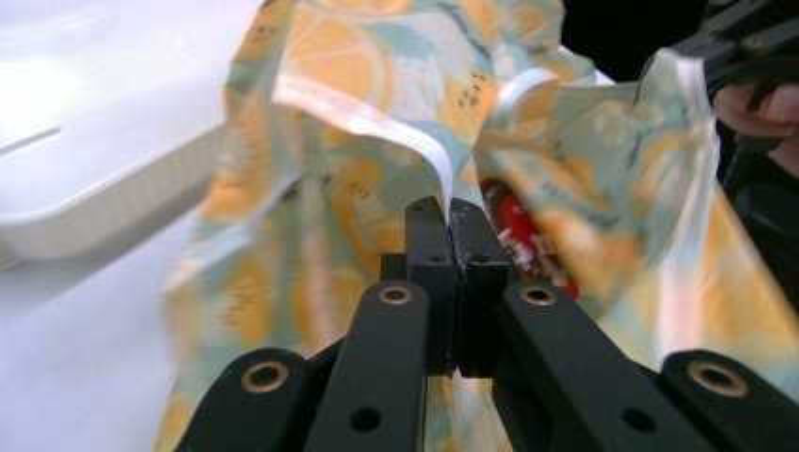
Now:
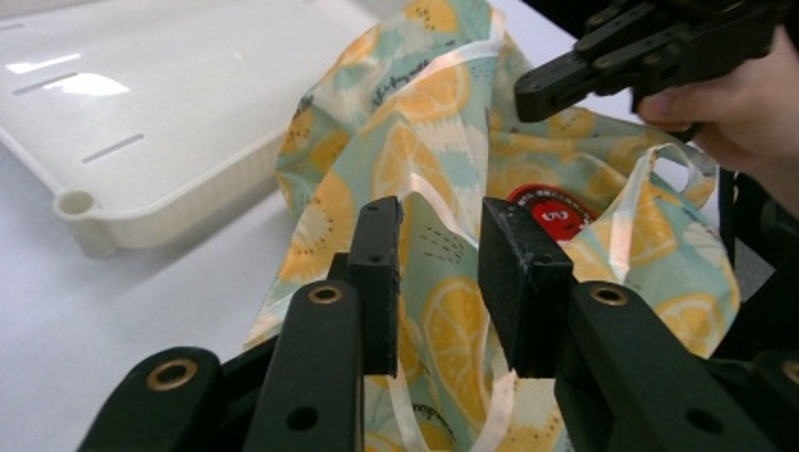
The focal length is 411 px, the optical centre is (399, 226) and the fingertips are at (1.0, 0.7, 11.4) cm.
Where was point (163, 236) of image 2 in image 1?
[76, 243]
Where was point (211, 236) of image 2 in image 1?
[139, 244]
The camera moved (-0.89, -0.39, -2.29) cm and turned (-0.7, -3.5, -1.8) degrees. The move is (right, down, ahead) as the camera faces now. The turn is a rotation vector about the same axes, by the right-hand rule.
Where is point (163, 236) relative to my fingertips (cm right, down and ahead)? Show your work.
Same point in image 1: (76, 243)
Lens distortion: small
Without the rotation = (76, 243) rotated by (0.7, 3.5, 1.8) degrees = (115, 228)
Disparity in x = 115 − 163 = -48 px
Pixels from centre = 115 − 399 = -284 px
Depth = (focal length × move right − pixels from centre × move ahead) ÷ disparity = (411 × (-0.89) − (-284) × (-2.29)) ÷ (-48) = (-365.79 − 650.36) ÷ (-48) = -1016.15 ÷ (-48) = 21.2 cm
Right of the camera = (x − centre x) × depth ÷ focal length = (163 − 399) × 21.2 ÷ 411 = -12.2 cm
Down from the camera = (y − centre y) × depth ÷ focal length = (236 − 226) × 21.2 ÷ 411 = 0.5 cm
Offset = (right, down, depth) − fingertips = (-12.2, 0.5, 21.2) − (1.0, 0.7, 11.4) = (-13.2, -0.2, 9.8) cm
Would the fingertips close on that exact spot? no
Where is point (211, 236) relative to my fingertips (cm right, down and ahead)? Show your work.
Same point in image 1: (139, 244)
Lens distortion: small
Without the rotation = (139, 244) rotated by (0.7, 3.5, 1.8) degrees = (173, 231)
Disparity in x = 173 − 211 = -38 px
Pixels from centre = 173 − 399 = -226 px
Depth = (focal length × move right − pixels from centre × move ahead) ÷ disparity = (411 × (-0.89) − (-226) × (-2.29)) ÷ (-38) = (-365.79 − 517.54) ÷ (-38) = -883.33 ÷ (-38) = 23.2 cm
Right of the camera = (x − centre x) × depth ÷ focal length = (211 − 399) × 23.2 ÷ 411 = -10.6 cm
Down from the camera = (y − centre y) × depth ÷ focal length = (236 − 226) × 23.2 ÷ 411 = 0.6 cm
Offset = (right, down, depth) − fingertips = (-10.6, 0.6, 23.2) − (1.0, 0.7, 11.4) = (-11.6, -0.1, 11.8) cm
Would the fingertips close on that exact spot? no
